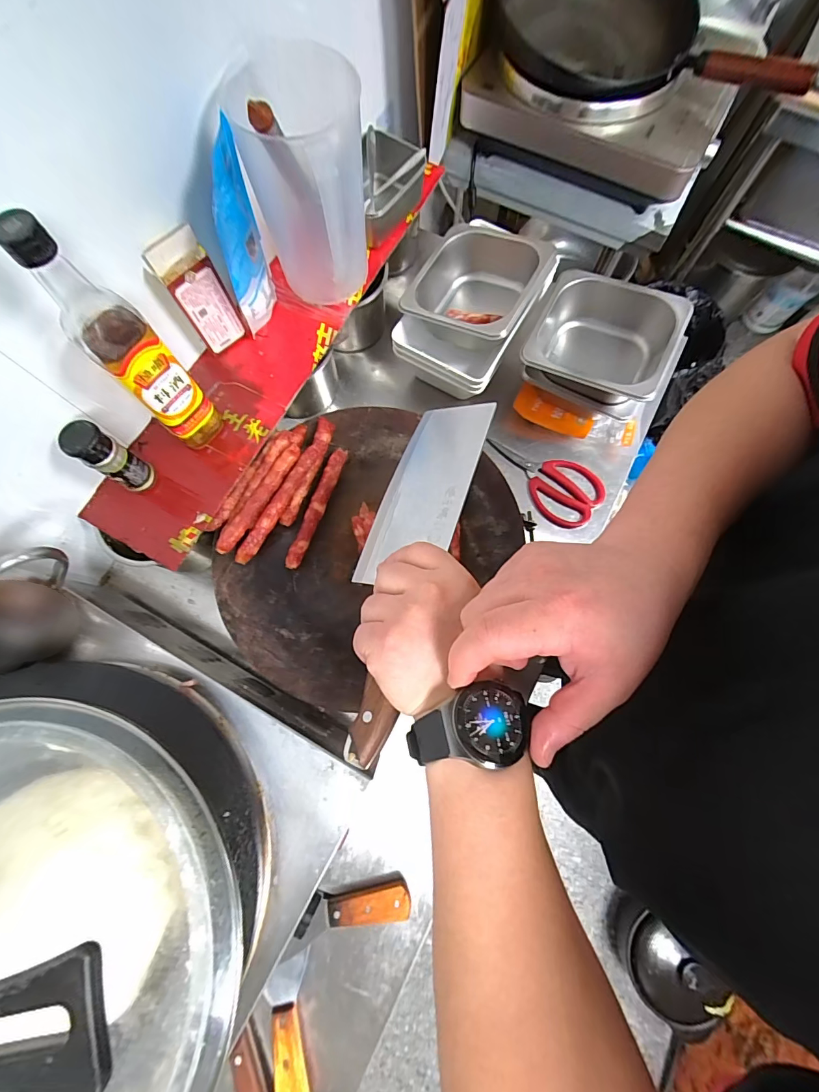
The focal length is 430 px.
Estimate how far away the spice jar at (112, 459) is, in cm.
47.4
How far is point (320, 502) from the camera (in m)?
0.525
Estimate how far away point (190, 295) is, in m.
0.503
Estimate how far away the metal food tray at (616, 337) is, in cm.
57.3
